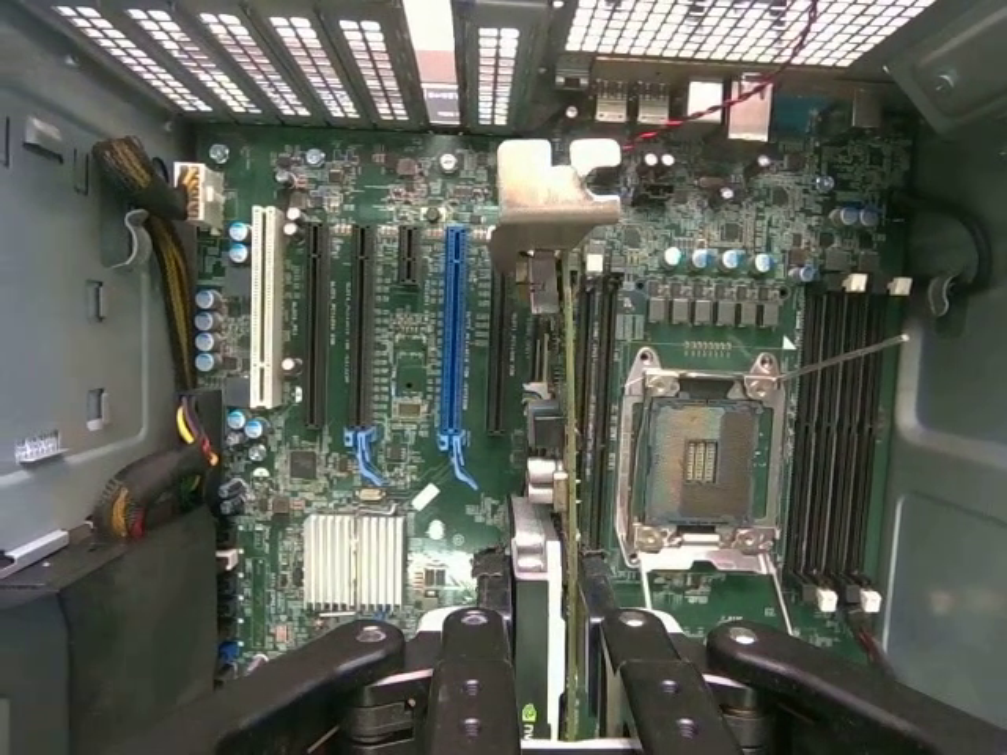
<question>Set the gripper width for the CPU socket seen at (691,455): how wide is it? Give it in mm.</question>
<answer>Around 77 mm, I'd say.</answer>
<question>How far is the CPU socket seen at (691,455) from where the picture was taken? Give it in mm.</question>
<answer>Around 285 mm.</answer>
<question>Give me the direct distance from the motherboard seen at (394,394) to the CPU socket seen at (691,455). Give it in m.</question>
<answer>roughly 0.139 m</answer>
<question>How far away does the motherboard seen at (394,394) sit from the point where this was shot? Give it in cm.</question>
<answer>Approximately 28.0 cm.</answer>
